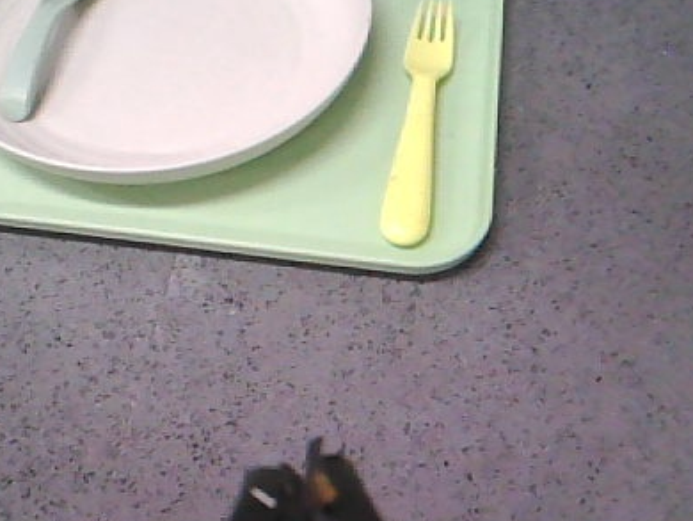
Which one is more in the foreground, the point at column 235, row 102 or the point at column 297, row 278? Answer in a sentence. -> It's the point at column 297, row 278.
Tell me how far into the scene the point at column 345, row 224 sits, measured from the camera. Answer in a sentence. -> It's roughly 40.3 centimeters from the lens.
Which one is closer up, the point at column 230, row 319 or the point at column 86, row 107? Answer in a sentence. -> I'd say the point at column 230, row 319.
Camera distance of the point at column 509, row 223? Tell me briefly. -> 40.8 centimeters.
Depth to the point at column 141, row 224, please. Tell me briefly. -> 40.0 centimeters or so.
